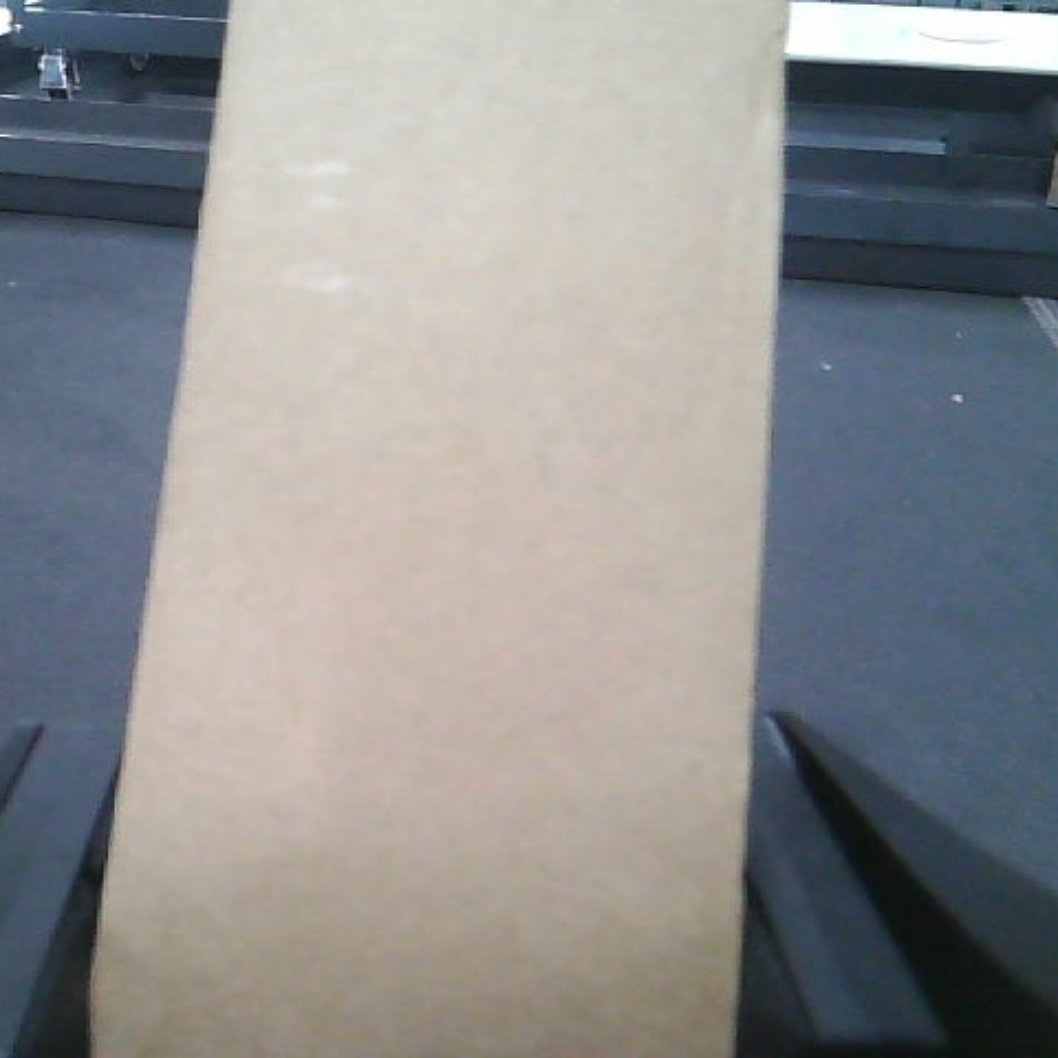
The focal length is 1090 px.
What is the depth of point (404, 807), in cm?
8.0
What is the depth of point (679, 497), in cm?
8.2
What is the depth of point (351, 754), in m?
0.080
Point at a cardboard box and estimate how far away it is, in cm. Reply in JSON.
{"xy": [457, 549], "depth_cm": 8.2}
